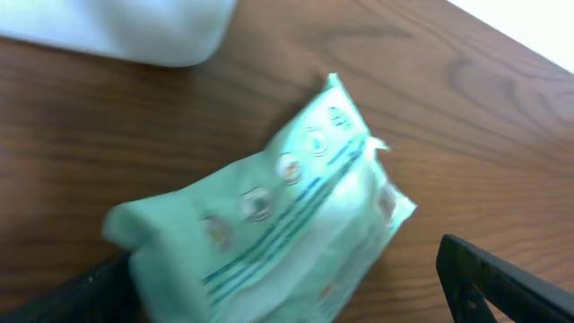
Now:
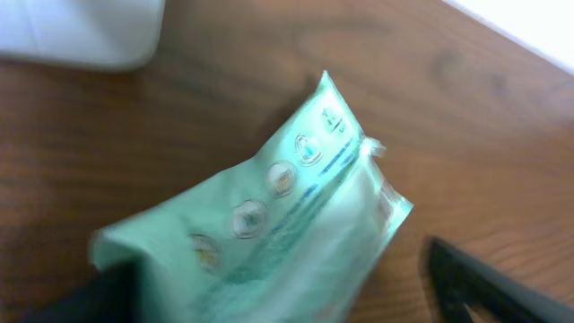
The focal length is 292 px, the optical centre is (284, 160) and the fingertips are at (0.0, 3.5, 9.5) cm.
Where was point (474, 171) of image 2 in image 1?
[483, 171]
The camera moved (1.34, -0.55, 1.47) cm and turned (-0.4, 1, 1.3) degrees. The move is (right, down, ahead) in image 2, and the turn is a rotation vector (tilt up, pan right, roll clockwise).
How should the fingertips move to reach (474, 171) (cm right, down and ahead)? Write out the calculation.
In image 1: (483, 171)
Lens distortion: small
Without the rotation = (483, 171) rotated by (0.4, -1, -1.3) degrees = (476, 164)
Parallax in y = 164 − 171 = -7 px, too small to triangulate
Depth by eye ≈ 22.2 cm
Right of the camera ≈ 14.6 cm
Down from the camera ≈ 0.9 cm
From the fingertips = (right, down, depth) − fingertips = (14.6, 0.9, 22.2) − (0.0, 3.5, 9.5) = (14.6, -2.6, 12.7) cm
Is that point where the fingertips would close? no
